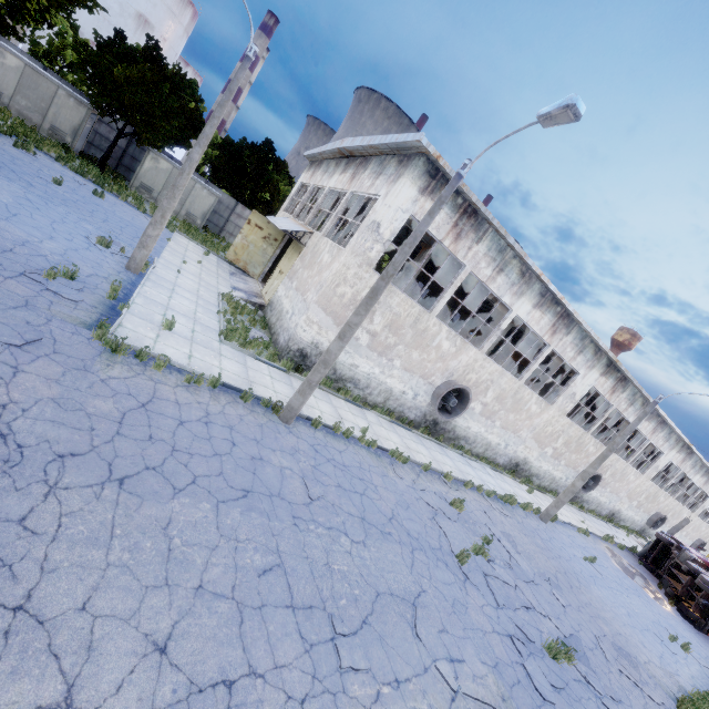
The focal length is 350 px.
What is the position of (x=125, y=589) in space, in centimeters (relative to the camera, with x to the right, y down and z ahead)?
(-293, 302, 455)

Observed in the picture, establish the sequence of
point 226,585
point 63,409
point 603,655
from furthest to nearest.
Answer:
1. point 603,655
2. point 63,409
3. point 226,585

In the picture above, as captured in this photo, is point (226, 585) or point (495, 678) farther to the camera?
point (495, 678)

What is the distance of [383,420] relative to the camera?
17.2 meters

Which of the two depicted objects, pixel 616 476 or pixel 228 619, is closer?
pixel 228 619

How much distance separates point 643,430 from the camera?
2830 centimetres

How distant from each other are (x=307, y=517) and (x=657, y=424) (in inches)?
1302

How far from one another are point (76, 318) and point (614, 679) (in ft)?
57.7

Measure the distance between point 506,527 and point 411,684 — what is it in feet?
35.8

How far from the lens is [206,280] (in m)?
18.7

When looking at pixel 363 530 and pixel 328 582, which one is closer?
pixel 328 582

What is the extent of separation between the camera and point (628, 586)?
1916cm

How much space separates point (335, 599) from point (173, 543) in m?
3.05

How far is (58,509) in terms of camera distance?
4.86 metres

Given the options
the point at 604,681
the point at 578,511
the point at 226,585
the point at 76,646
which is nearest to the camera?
the point at 76,646

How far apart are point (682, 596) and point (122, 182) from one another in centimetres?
4604

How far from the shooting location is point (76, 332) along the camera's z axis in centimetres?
834

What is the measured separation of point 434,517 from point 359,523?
12.2 ft

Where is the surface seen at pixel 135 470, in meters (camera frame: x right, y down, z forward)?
(-3.80, 2.01, 6.15)

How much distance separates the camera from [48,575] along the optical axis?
13.7ft

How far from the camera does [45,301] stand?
8602 mm

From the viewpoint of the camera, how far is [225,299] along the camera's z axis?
17500 mm

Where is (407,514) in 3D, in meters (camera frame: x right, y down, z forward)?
(1.60, 4.86, 10.77)
